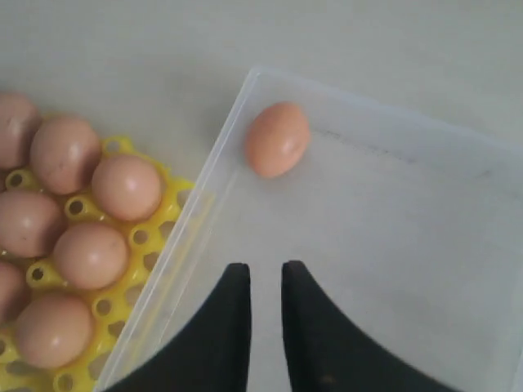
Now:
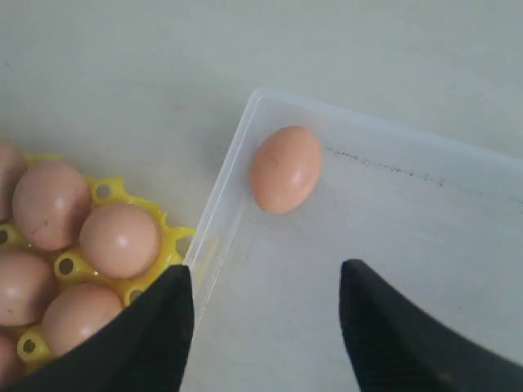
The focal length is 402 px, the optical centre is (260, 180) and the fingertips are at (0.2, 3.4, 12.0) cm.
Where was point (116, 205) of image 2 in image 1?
[125, 156]
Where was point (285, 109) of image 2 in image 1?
[279, 86]
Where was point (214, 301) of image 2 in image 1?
[206, 253]
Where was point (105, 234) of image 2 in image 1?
[115, 178]
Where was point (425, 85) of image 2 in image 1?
[400, 78]
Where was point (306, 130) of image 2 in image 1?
[297, 106]
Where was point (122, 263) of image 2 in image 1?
[129, 206]
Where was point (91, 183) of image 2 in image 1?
[102, 138]
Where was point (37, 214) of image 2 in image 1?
[53, 158]
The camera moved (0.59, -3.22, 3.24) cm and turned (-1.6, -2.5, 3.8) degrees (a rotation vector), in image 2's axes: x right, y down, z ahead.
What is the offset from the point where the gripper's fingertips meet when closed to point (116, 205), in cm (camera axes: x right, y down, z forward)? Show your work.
In image 1: (125, 156)
Lens distortion: small
Without the rotation = (125, 156) rotated by (1.6, 2.5, -3.8) degrees = (142, 153)
Disparity in y = 153 - 205 = -52 px
Pixels from centre = 153 - 180 = -27 px
Depth = (focal length × move down - pixels from centre × move ahead) / disparity = (402 × (-3.22) - (-27) × 3.24) / (-52) = (-1294.44 - (-87.48)) / (-52) = -1206.96 / (-52) = 23.2 cm
Right of the camera = (x - centre x) × depth / focal length = (116 - 260) × 23.2 / 402 = -8.3 cm
Down from the camera = (y - centre y) × depth / focal length = (205 - 180) × 23.2 / 402 = 1.4 cm
Offset = (right, down, depth) - fingertips = (-8.3, 1.4, 23.2) - (0.2, 3.4, 12.0) = (-8.5, -2.0, 11.2) cm
Would the fingertips close on that exact spot? no
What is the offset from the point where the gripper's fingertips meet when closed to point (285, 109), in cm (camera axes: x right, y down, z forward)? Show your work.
In image 1: (279, 86)
Lens distortion: small
Without the rotation = (279, 86) rotated by (1.6, 2.5, -3.8) degrees = (290, 72)
Disparity in y = 72 - 109 = -37 px
Pixels from centre = 72 - 180 = -108 px
Depth = (focal length × move down - pixels from centre × move ahead) / disparity = (402 × (-3.22) - (-108) × 3.24) / (-37) = (-1294.44 - (-349.92)) / (-37) = -944.52 / (-37) = 25.5 cm
Right of the camera = (x - centre x) × depth / focal length = (285 - 260) × 25.5 / 402 = 1.6 cm
Down from the camera = (y - centre y) × depth / focal length = (109 - 180) × 25.5 / 402 = -4.5 cm
Offset = (right, down, depth) - fingertips = (1.6, -4.5, 25.5) - (0.2, 3.4, 12.0) = (1.4, -7.9, 13.5) cm
Would the fingertips close on that exact spot? no
